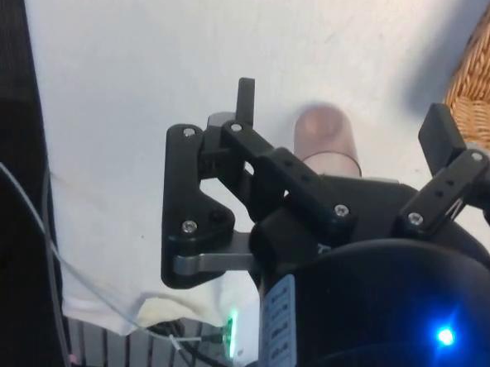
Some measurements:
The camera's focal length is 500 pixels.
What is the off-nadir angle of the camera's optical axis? ~41 degrees.
